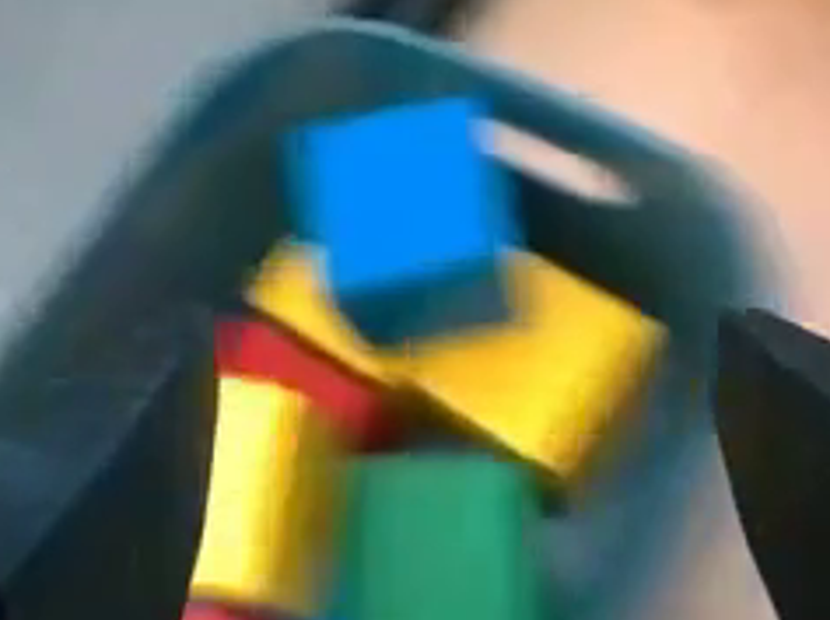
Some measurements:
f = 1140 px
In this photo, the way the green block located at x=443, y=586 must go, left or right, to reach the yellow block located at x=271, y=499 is left.
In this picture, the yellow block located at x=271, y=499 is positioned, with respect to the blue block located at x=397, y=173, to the left.
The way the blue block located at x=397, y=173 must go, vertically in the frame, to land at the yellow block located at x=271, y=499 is down.
